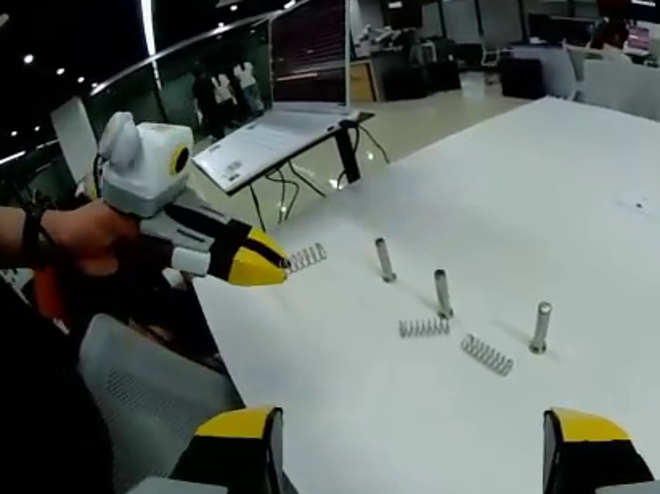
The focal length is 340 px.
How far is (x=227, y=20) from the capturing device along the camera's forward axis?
4965mm

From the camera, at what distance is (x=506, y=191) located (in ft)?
1.625

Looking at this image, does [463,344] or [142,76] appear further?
[142,76]

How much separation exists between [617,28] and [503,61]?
255.0cm

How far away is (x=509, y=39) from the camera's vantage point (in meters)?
4.006

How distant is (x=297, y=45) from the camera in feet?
2.043

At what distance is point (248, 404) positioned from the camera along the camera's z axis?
32.4cm

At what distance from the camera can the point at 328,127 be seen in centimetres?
53.8

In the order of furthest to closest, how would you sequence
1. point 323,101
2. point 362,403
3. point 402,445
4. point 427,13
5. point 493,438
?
point 427,13 → point 323,101 → point 362,403 → point 402,445 → point 493,438

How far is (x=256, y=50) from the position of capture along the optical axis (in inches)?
209.80

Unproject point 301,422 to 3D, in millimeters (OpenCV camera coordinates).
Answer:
(-34, 162, 289)

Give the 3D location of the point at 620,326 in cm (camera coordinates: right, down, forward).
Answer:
(28.0, 7.7, 23.6)

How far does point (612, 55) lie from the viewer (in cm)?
131.3

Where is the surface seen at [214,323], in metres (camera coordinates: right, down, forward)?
(-0.167, 0.103, 0.455)

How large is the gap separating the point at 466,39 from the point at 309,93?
532.5cm

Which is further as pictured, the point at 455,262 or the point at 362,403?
the point at 455,262

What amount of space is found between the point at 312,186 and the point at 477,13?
420.9 centimetres

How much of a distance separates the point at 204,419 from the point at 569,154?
2.458ft

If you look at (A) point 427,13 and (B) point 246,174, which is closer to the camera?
(B) point 246,174

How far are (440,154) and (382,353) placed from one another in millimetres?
510

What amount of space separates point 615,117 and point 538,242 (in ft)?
2.387

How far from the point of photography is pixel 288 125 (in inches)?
24.89

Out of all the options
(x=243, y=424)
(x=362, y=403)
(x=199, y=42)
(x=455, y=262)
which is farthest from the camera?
(x=199, y=42)
